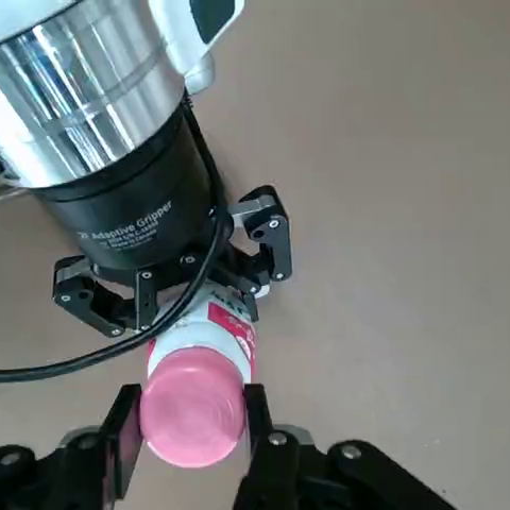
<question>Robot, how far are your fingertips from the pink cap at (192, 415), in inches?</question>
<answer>0.4 inches</answer>
